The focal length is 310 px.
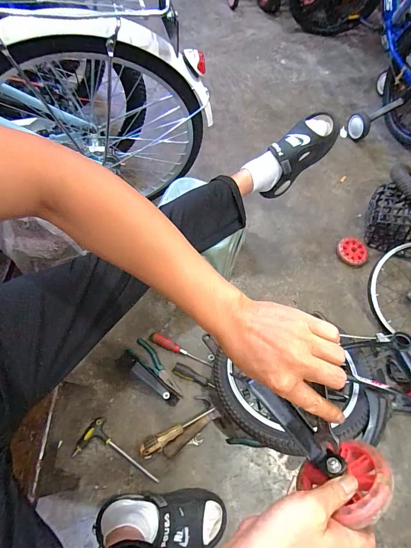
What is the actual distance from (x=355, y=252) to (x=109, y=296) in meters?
0.84

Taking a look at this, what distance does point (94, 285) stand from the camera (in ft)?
1.90

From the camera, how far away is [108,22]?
48.3cm

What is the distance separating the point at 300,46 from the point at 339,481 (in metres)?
1.94

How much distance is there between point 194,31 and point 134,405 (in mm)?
1780

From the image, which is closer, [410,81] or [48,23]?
[48,23]

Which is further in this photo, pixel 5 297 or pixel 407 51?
pixel 407 51

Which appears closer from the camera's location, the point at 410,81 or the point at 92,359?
the point at 92,359

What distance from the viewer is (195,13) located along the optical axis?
169.0cm

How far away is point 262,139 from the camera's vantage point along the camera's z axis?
4.397ft

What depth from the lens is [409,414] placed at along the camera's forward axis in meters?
0.86

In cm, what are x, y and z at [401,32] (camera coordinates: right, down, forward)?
(79.3, -97.6, 125.8)

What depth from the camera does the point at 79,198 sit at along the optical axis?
0.932 feet

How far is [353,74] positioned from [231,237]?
1356 mm

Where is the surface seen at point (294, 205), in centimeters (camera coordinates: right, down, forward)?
(33.3, -25.6, 116.8)

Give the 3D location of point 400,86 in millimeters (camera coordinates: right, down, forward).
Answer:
(790, -758, 1257)

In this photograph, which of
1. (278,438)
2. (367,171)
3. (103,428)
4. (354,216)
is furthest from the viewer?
(367,171)

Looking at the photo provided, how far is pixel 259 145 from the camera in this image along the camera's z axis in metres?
1.33

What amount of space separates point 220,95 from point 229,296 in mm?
1349

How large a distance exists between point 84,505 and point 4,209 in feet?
2.43

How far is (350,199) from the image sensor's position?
1.19m

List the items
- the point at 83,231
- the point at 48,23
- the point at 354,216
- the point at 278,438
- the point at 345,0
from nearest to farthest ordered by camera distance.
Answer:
1. the point at 83,231
2. the point at 48,23
3. the point at 278,438
4. the point at 354,216
5. the point at 345,0

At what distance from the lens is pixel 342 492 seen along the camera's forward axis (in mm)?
321
